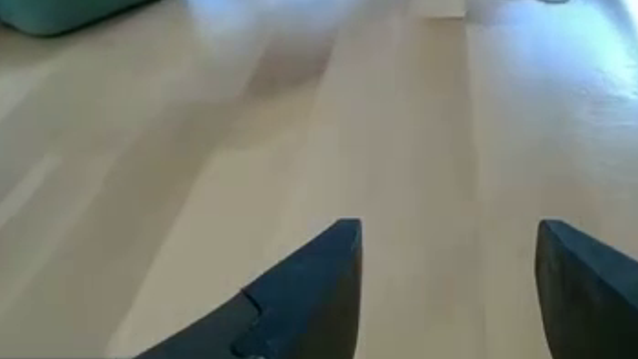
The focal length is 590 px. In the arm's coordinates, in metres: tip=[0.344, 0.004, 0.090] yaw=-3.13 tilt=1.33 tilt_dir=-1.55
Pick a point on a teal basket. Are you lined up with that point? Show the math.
Teal basket: pixel (42, 6)
Spot straight below the gripper: below the picture
Gap right in the picture ~ -0.268 m
Gap up in the picture ~ 0.322 m
Picture right, in the arm's axes = (cos(yaw), sin(yaw)) = (cos(-3.13), sin(-3.13)) = (-1.000, -0.012)
Picture up, in the arm's axes = (-sin(yaw), cos(yaw)) = (0.012, -1.000)
Move = gap right * picture right + gap up * picture up = -0.268 * (-1.000, -0.012) + 0.322 * (0.012, -1.000) = (0.272, -0.319) m
Target = tip + move = (0.344, 0.004) + (0.272, -0.319) = (0.616, -0.315) m
Length of the move = sqrt(0.272**2 + (-0.319)**2) = 0.419 m
Lined up (within 0.02 m)? 0.419 >= 0.02, so no
